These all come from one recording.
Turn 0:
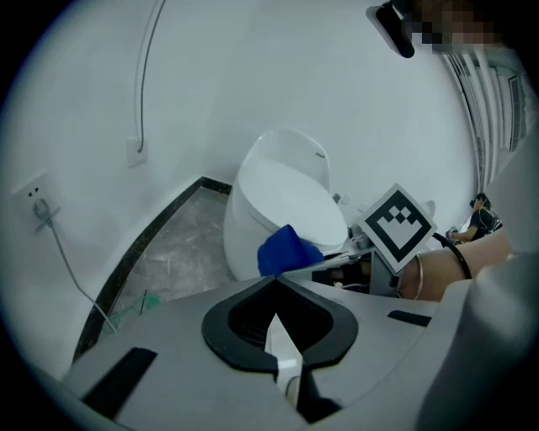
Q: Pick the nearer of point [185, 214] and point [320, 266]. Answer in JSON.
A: {"answer": "point [320, 266]"}
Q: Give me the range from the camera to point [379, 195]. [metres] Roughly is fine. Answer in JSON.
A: {"answer_m": 1.09}
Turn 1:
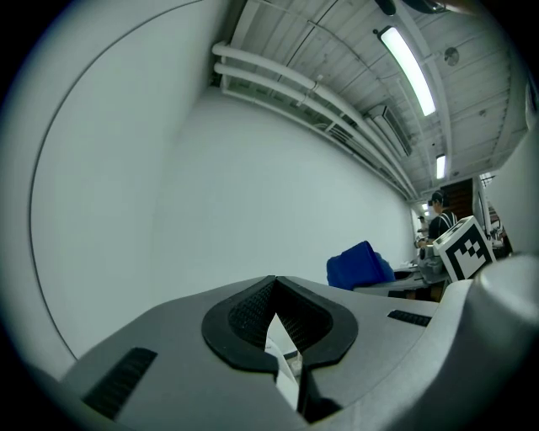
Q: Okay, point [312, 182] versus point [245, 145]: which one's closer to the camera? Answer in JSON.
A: {"answer": "point [245, 145]"}
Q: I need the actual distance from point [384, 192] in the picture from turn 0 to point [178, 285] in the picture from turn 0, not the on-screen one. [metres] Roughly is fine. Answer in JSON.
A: {"answer_m": 1.76}
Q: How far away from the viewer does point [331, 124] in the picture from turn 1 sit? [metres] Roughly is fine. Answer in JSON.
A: {"answer_m": 1.46}
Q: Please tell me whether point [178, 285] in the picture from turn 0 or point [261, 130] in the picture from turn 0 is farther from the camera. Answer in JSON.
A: {"answer": "point [261, 130] in the picture from turn 0"}
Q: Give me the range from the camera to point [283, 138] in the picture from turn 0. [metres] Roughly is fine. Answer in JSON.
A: {"answer_m": 0.55}
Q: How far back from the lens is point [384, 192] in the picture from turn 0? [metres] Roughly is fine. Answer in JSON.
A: {"answer_m": 1.06}
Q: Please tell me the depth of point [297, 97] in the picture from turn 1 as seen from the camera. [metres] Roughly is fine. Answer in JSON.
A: {"answer_m": 1.07}
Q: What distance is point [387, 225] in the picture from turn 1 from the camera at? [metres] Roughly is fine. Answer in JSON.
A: {"answer_m": 2.03}
